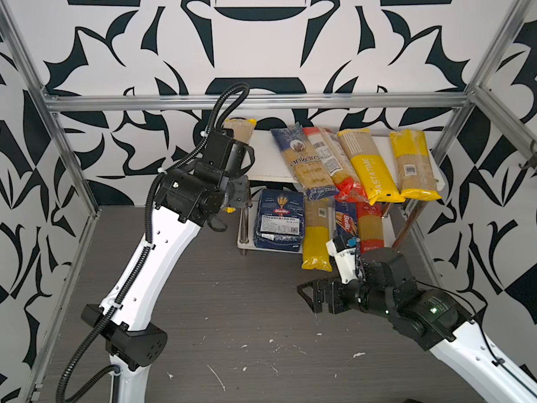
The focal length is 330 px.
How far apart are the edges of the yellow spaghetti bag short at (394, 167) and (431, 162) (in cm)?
8.5
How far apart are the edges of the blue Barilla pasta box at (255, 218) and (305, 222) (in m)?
0.153
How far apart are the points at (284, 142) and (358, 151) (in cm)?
18.8
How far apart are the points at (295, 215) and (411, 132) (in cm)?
38.2
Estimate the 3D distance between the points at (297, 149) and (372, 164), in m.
0.183
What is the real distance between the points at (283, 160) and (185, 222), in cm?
47.7
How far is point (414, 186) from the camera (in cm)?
75.7
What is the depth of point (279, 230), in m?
0.993
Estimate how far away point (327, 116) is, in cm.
100.7
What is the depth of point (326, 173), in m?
0.787
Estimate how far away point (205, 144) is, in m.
0.530
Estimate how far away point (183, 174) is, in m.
0.493
